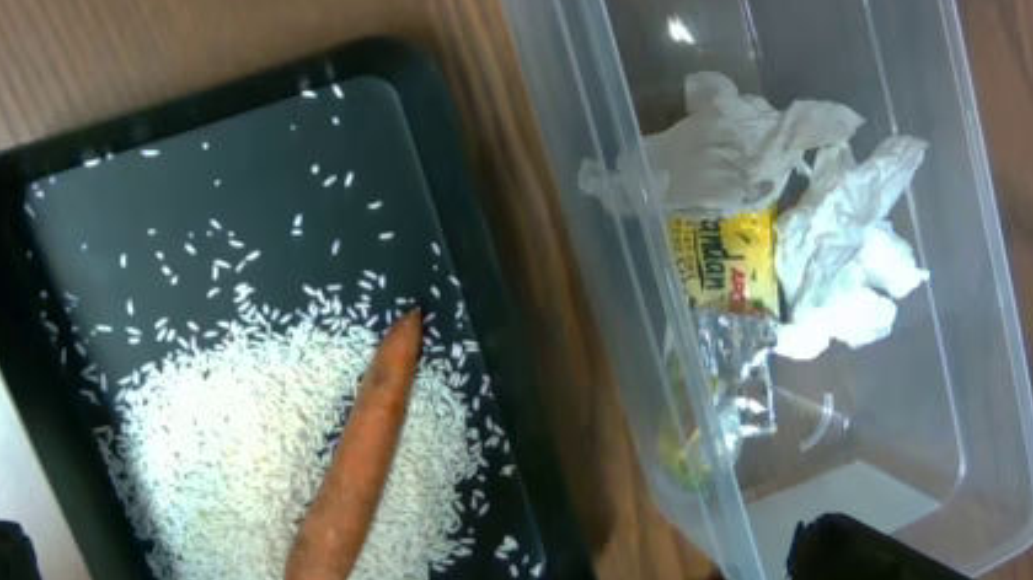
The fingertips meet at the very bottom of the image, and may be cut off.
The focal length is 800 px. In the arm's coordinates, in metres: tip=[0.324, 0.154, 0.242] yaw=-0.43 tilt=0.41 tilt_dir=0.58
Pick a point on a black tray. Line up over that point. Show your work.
Black tray: pixel (67, 202)
Going straight down, the gripper lands at: (271, 292)
Offset right in the picture ≈ -0.080 m
Offset up in the picture ≈ 0.037 m
Picture right, in the arm's axes = (cos(yaw), sin(yaw)) = (cos(-0.43), sin(-0.43)) = (0.909, -0.417)
Picture up, in the arm's axes = (-sin(yaw), cos(yaw)) = (0.417, 0.909)
Move = offset right × picture right + offset up × picture up = -0.080 × (0.909, -0.417) + 0.037 × (0.417, 0.909) = (-0.057, 0.067) m
Goal = tip + move = (0.324, 0.154) + (-0.057, 0.067) = (0.267, 0.221) m
Distance to move = √((-0.057)² + 0.067²) = 0.088 m
Lined up to begin with (within 0.02 m)? 0.088 ≥ 0.02, so no
